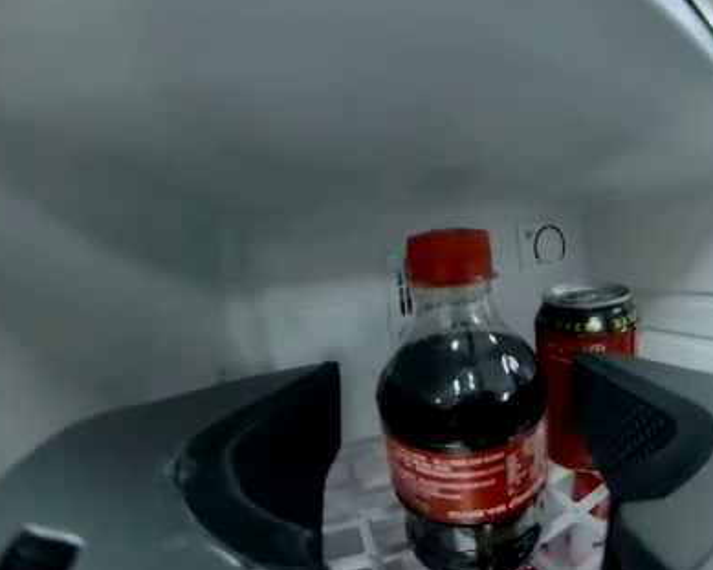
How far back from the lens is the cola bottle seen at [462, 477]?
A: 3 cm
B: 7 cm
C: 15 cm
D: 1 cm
B
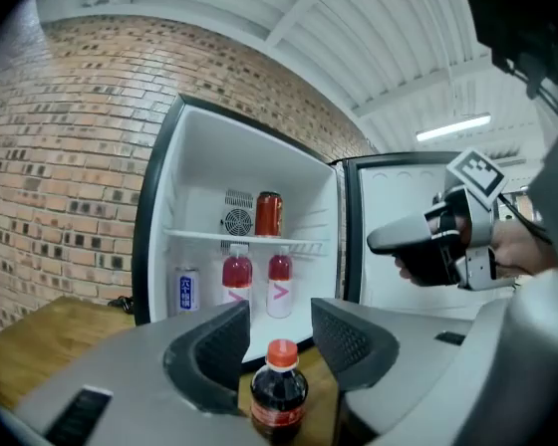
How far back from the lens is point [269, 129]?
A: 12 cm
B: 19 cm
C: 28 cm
C
